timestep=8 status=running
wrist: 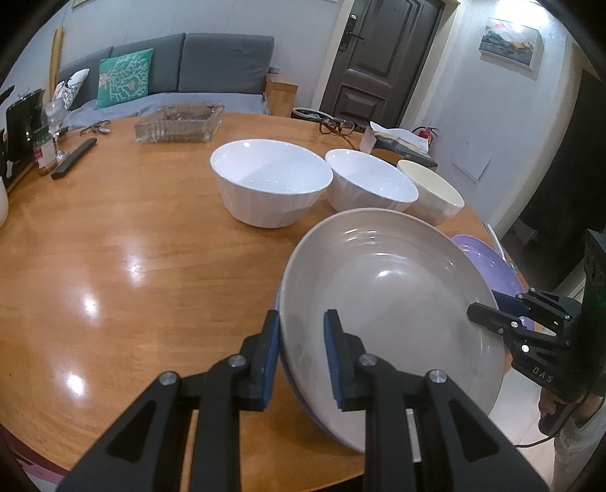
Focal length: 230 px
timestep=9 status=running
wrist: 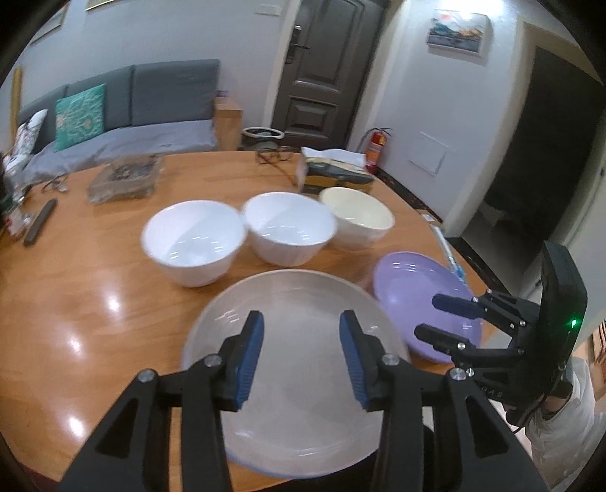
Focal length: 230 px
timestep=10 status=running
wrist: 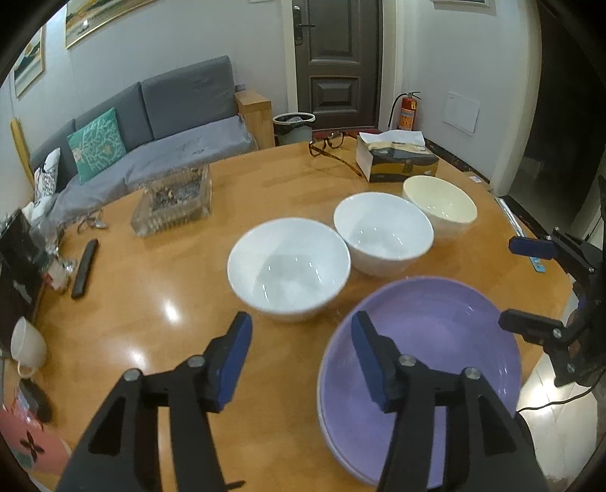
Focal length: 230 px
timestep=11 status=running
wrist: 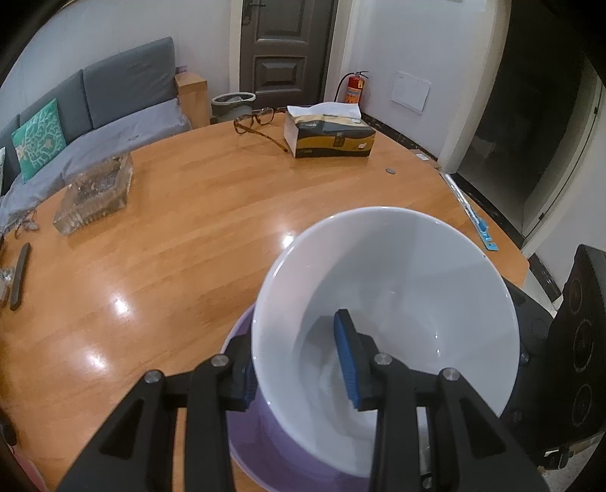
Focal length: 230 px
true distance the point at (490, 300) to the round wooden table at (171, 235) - 31.9 cm
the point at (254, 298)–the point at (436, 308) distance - 16.3 cm
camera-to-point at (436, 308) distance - 12.2 cm
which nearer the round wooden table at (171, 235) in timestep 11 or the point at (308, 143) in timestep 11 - The round wooden table at (171, 235) in timestep 11
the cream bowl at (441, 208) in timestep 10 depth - 32.8 cm
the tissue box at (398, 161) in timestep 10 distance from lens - 38.4 cm
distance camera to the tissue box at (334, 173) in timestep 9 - 45.2 cm
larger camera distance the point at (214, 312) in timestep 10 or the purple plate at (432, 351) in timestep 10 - The point at (214, 312) in timestep 10
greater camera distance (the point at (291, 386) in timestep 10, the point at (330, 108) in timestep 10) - The point at (330, 108) in timestep 10
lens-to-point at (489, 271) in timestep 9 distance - 137.5 cm
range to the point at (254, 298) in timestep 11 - 22.2 cm
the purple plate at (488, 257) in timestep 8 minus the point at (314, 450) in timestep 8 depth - 18.5 cm
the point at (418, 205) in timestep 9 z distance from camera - 171.7 cm
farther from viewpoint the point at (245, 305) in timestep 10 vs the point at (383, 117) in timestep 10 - The point at (383, 117) in timestep 10
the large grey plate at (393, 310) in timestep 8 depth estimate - 17.1 cm
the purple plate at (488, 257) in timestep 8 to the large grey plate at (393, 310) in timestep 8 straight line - 26.5 cm
